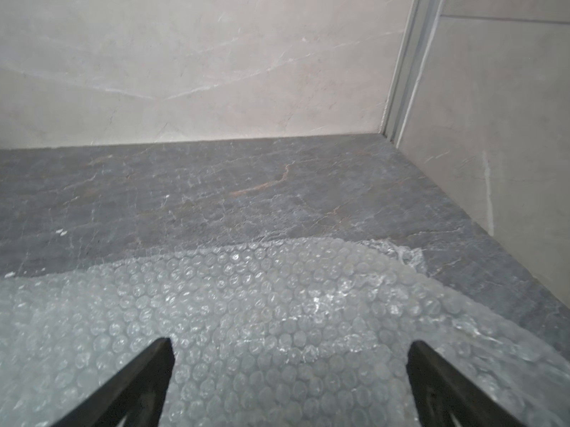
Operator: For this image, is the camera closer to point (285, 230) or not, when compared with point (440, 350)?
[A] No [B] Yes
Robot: A
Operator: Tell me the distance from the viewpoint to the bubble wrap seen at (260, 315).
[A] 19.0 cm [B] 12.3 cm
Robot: A
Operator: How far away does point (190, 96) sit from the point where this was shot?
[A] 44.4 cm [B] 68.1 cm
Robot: A
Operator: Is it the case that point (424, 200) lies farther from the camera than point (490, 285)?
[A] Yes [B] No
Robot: A
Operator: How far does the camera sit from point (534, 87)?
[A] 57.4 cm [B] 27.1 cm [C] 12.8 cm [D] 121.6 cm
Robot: B
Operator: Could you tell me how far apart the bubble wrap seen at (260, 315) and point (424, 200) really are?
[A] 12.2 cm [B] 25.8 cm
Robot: B
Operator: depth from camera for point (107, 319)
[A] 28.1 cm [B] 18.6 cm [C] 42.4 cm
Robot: B
